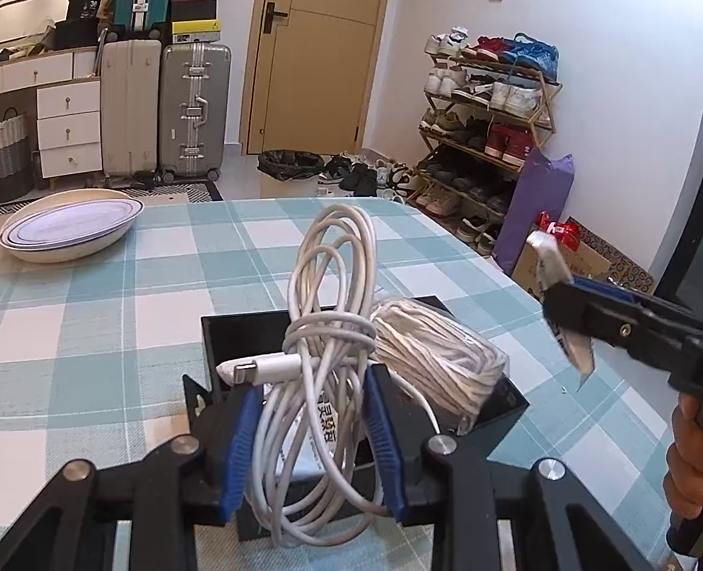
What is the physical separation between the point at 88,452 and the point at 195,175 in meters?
1.84

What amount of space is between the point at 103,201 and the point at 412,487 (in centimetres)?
52.7

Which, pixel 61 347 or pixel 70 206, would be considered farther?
pixel 70 206

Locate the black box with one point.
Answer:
(493,415)

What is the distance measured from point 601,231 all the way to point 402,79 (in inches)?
64.58

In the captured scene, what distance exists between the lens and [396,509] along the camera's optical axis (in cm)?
6.9

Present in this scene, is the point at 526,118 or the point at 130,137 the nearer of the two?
the point at 526,118

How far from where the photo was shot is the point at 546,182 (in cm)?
126.6

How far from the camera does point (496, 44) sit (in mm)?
1309

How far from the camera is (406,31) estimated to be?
206.4 cm

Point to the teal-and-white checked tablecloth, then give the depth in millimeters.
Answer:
(89, 300), 294 millimeters

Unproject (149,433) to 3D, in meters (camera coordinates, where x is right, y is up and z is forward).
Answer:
(-0.134, -0.101, 0.208)

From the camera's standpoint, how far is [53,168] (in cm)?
134.2

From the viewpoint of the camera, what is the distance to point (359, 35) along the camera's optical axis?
85.34 inches

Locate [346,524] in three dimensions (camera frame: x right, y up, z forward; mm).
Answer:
(0, -144, 190)

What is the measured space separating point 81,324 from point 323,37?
8.135ft

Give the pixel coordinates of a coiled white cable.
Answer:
(318, 355)

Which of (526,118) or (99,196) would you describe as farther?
(526,118)

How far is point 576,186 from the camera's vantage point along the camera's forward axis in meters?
1.35

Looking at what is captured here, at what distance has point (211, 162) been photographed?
1.76 metres
